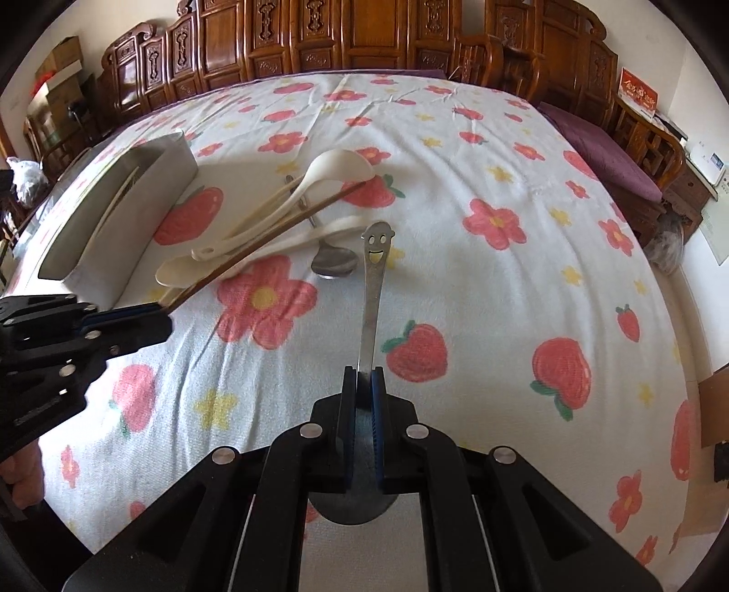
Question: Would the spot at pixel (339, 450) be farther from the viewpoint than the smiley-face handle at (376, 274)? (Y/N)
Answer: N.

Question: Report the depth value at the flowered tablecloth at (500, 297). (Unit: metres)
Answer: It's about 0.167m away.

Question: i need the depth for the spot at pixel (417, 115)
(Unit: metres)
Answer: I'd estimate 0.309m.

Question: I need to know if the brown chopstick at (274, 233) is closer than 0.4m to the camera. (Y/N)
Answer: Y.

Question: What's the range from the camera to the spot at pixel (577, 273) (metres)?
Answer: Looks like 0.177m.

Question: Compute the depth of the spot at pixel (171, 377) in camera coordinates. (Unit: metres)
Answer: It's 0.142m away.

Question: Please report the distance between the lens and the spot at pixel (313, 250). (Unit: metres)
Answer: Estimated at 0.188m.

